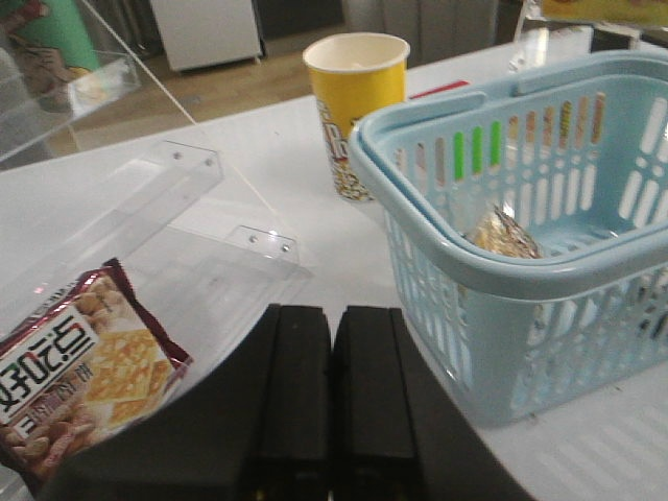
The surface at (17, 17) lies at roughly 0.422 metres from the camera.
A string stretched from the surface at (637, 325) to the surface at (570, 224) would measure 0.205 metres.
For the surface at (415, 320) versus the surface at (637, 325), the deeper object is the surface at (415, 320).
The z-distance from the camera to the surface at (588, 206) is 0.553 metres.
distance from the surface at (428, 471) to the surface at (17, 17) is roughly 0.492 metres
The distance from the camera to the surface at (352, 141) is 0.395 metres.
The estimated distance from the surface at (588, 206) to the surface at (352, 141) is 0.306 metres.
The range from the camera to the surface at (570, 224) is 0.556 metres.
